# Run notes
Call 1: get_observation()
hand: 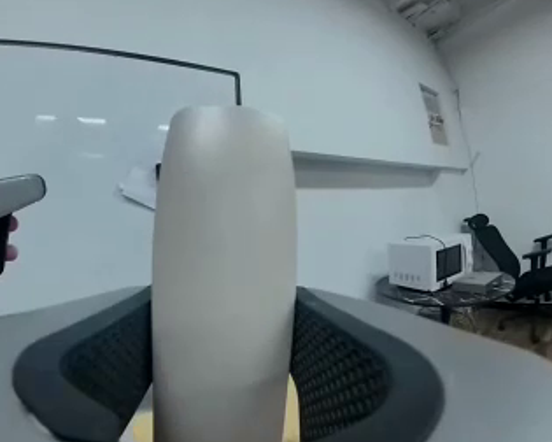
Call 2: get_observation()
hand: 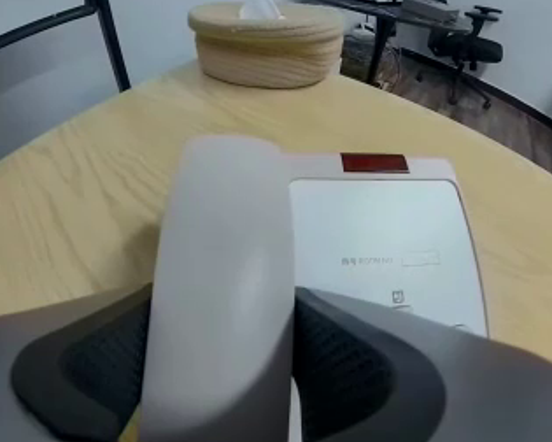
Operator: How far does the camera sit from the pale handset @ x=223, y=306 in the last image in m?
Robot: 0.08 m.
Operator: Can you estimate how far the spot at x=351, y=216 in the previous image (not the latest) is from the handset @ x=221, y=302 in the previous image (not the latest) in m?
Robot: 1.65 m.
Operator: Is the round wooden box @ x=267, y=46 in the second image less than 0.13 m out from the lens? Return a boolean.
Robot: False
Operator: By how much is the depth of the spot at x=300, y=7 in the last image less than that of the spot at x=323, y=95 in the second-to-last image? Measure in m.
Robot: 1.05 m.
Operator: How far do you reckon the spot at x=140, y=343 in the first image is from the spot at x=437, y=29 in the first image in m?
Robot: 3.73 m.
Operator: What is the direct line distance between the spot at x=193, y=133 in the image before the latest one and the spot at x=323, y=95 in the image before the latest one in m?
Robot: 1.47 m.
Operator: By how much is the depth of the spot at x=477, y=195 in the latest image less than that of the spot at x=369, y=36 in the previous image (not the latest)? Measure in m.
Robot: 1.51 m.
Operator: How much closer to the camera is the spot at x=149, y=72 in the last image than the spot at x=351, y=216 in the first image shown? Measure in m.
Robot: 0.93 m.
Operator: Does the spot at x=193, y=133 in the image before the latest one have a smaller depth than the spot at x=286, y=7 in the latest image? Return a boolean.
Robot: True
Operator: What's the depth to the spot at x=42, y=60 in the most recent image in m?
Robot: 0.43 m.
